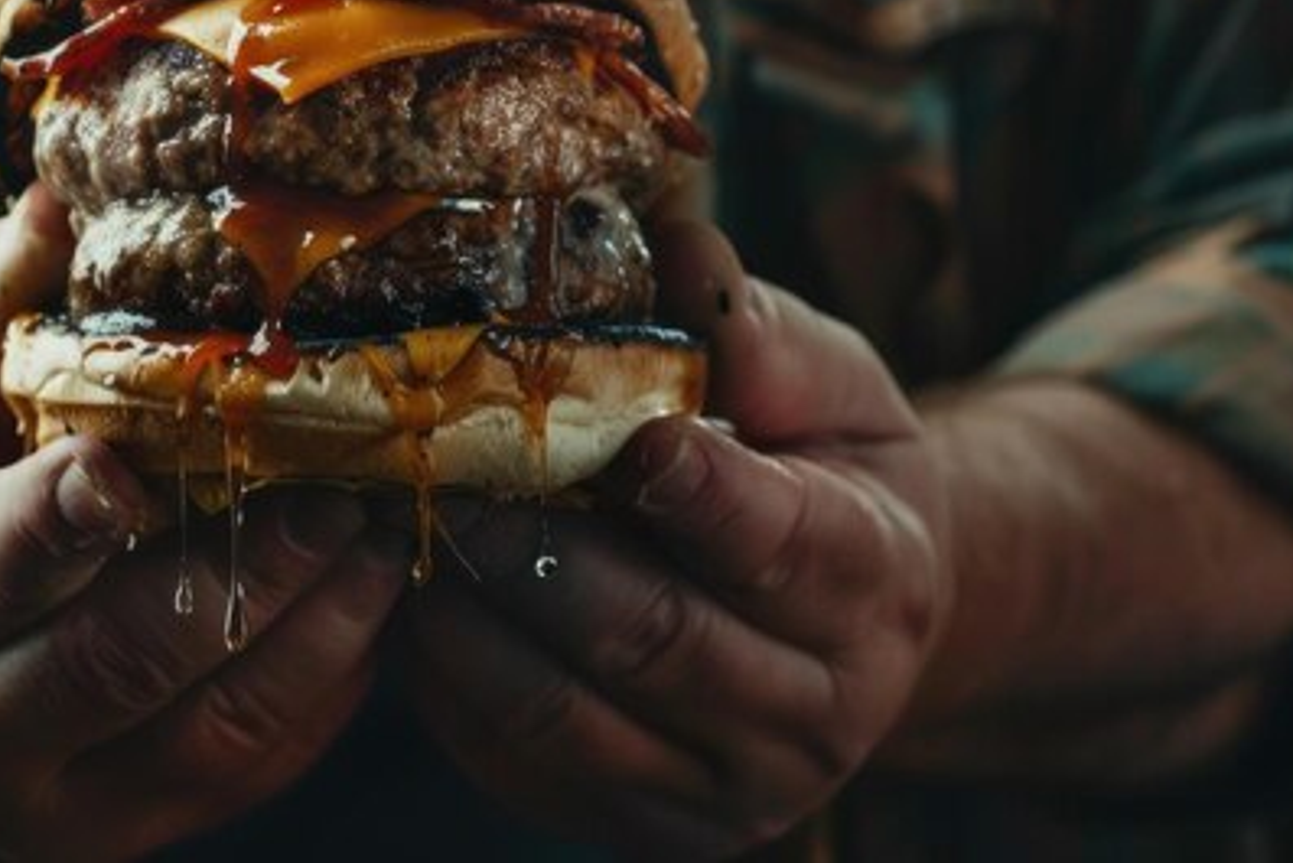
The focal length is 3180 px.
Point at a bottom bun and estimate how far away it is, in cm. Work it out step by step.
Position in the image: (359, 402)
Edge pixels: (8, 402), (698, 402)
Span in pixels = 698 - 8 = 690 px
Real span ~ 10.9 cm
Depth = focal length * real span / span in pixels = 3180 * 10.9 / 690 = 50.2 cm
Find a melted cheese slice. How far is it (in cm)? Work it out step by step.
Position in the image: (324, 34)
Edge pixels: (157, 30), (522, 30)
Span in pixels = 522 - 157 = 365 px
Real span ~ 5.8 cm
Depth = focal length * real span / span in pixels = 3180 * 5.8 / 365 = 50.5 cm
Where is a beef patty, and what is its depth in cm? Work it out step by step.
Position in the image: (350, 125)
Edge pixels: (37, 131), (649, 125)
Span in pixels = sqrt((649 - 37)**2 + (131 - 125)**2) = 612 px
Real span ~ 10.2 cm
Depth = focal length * real span / span in pixels = 3180 * 10.2 / 612 = 53.0 cm
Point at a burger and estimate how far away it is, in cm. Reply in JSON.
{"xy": [340, 151], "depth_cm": 52.1}
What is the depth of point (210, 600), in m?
0.527
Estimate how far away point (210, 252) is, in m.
0.522
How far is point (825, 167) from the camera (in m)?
0.805
